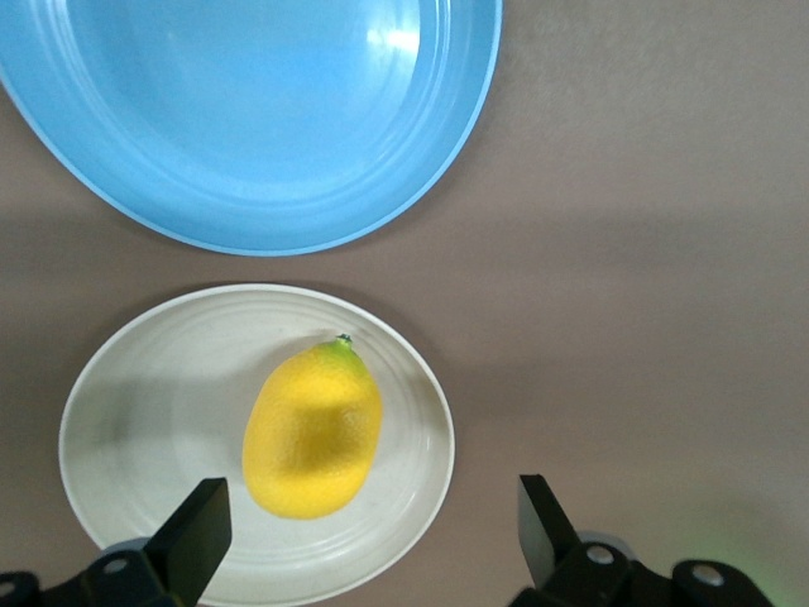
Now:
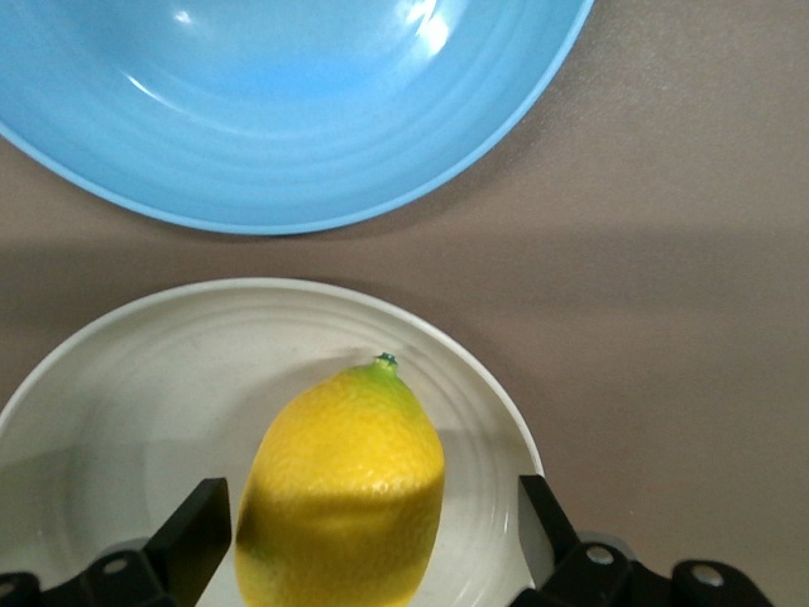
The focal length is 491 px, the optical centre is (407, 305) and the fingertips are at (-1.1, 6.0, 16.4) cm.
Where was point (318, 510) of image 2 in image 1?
[299, 433]
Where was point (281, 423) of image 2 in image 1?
[274, 379]
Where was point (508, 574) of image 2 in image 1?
[431, 479]
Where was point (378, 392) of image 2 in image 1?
[338, 360]
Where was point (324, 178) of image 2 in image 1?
[304, 217]
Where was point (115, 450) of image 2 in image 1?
[152, 398]
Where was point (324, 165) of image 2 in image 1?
[303, 206]
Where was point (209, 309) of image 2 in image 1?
[222, 302]
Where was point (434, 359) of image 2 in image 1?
[378, 338]
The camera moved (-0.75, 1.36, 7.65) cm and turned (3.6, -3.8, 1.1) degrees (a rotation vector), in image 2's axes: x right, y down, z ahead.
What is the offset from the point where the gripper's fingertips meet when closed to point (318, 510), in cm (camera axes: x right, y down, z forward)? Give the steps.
Same point in image 1: (299, 433)
Lens distortion: small
With the camera's turn undone = (299, 433) rotated by (-3.6, 3.8, -1.1) degrees = (334, 467)
Disparity in y = 467 - 510 = -43 px
Pixels from centre = 467 - 305 = 162 px
Depth = (focal length × move down - pixels from centre × move ahead) / disparity = (491 × 1.36 - 162 × 7.65) / (-43) = (667.76 - 1239.3) / (-43) = -571.54 / (-43) = 13.3 cm
Right of the camera = (x - centre x) × depth / focal length = (318 - 407) × 13.3 / 491 = -2.4 cm
Down from the camera = (y - centre y) × depth / focal length = (510 - 305) × 13.3 / 491 = 5.6 cm
From the fingertips = (right, down, depth) - fingertips = (-2.4, 5.6, 13.3) - (-1.1, 6.0, 16.4) = (-1.3, -0.4, -3.1) cm
Between the fingers? maybe
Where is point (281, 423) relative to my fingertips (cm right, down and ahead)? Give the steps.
Same point in image 1: (274, 379)
Lens distortion: small
With the camera's turn undone = (274, 379) rotated by (-3.6, 3.8, -1.1) degrees = (309, 412)
Disparity in x = 309 - 281 = 28 px
Pixels from centre = 309 - 407 = -98 px
Depth = (focal length × move right - pixels from centre × move ahead) / disparity = (491 × (-0.75) - (-98) × 7.65) / 28 = (-368.25 - (-749.7)) / 28 = 381.45 / 28 = 13.6 cm
Right of the camera = (x - centre x) × depth / focal length = (281 - 407) × 13.6 / 491 = -3.5 cm
Down from the camera = (y - centre y) × depth / focal length = (423 - 305) × 13.6 / 491 = 3.3 cm
From the fingertips = (right, down, depth) - fingertips = (-3.5, 3.3, 13.6) - (-1.1, 6.0, 16.4) = (-2.4, -2.7, -2.8) cm
Between the fingers? no
